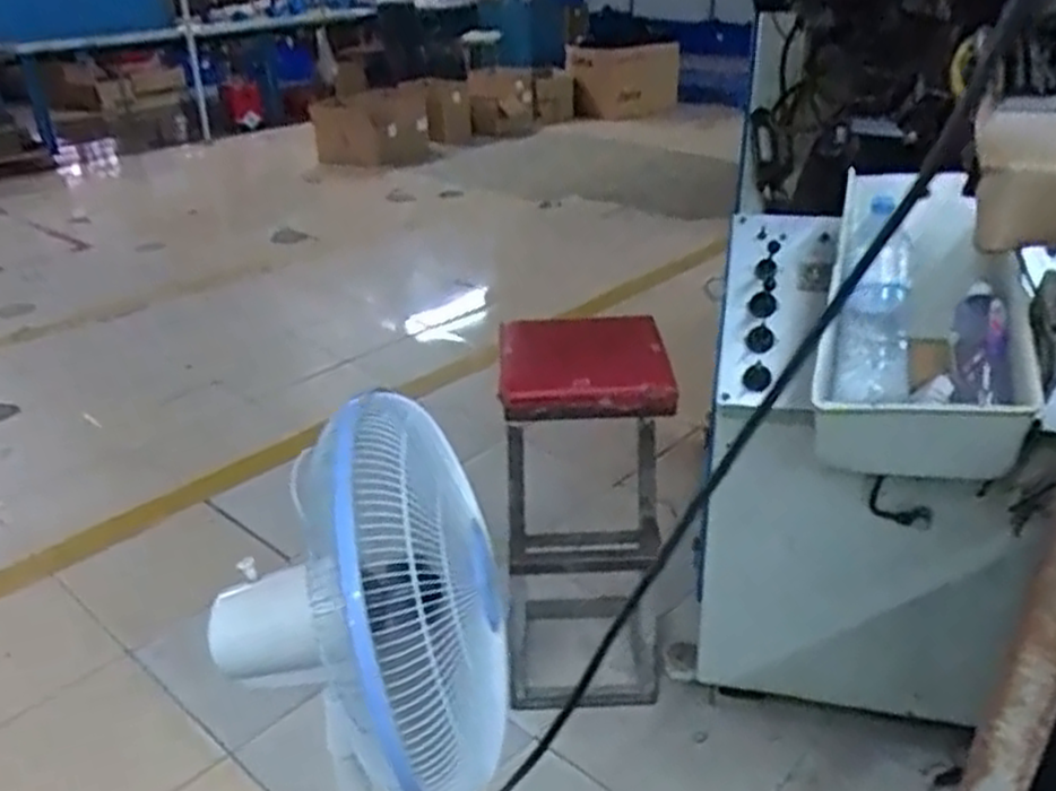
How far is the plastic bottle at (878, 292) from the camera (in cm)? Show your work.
Edges: (876, 194), (873, 404)
True size ≈ 28.4 cm
Size in the image = √((876 − 873)² + (404 − 194)²) = 210 px
Focal length ≈ 880 px
Depth = focal length × true size ÷ size in the image = 880 × 28.4 ÷ 210 = 119.0 cm
